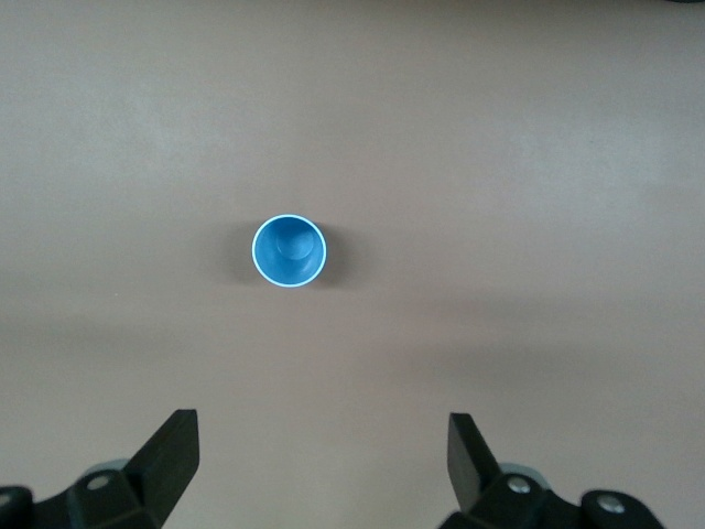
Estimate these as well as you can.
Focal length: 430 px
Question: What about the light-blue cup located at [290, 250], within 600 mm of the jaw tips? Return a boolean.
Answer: True

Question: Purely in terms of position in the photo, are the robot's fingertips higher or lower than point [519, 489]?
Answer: Higher

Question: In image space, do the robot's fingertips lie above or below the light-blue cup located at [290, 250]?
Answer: Below

